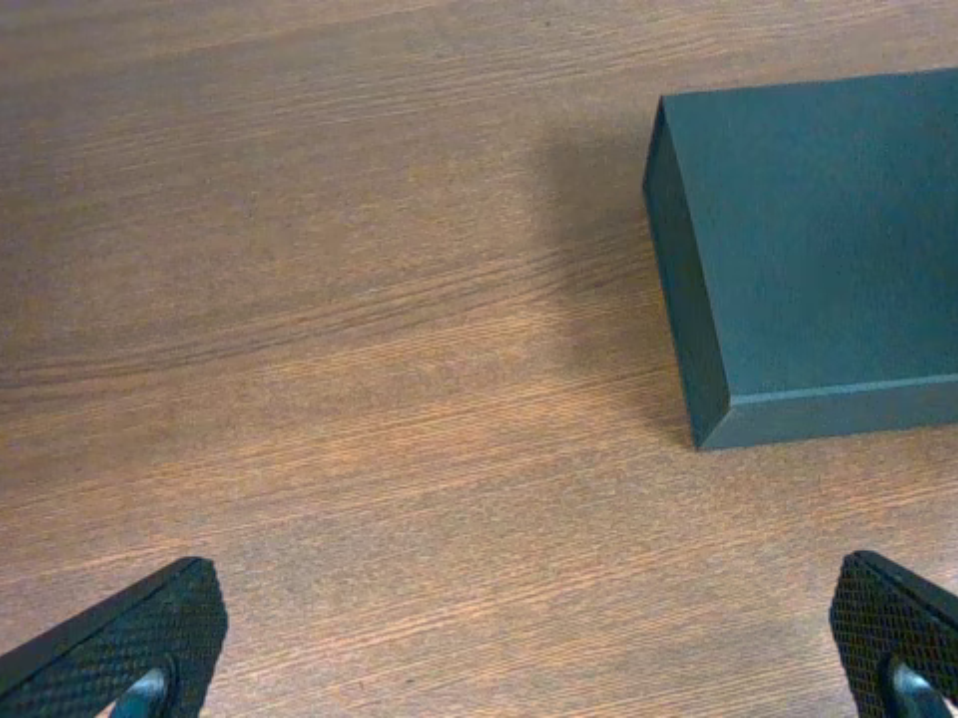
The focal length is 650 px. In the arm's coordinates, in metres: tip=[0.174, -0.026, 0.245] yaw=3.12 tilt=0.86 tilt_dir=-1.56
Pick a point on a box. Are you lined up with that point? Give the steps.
Box: pixel (901, 296)
Spot straight below the gripper: (543, 623)
Offset right in the picture: about 0.169 m
Offset up in the picture: about 0.144 m
Picture right, in the arm's axes = (cos(yaw), sin(yaw)) = (cos(3.12), sin(3.12)) = (-1.000, 0.022)
Picture up, in the arm's axes = (-sin(yaw), cos(yaw)) = (-0.022, -1.000)
Move = offset right * picture right + offset up * picture up = 0.169 * (-1.000, 0.022) + 0.144 * (-0.022, -1.000) = (-0.172, -0.140) m
Goal = tip + move = (0.174, -0.026) + (-0.172, -0.140) = (0.002, -0.166) m
Distance to move = sqrt((-0.172)^2 + (-0.140)^2) = 0.222 m
Lined up (within 0.02 m)? 0.222 >= 0.02, so no
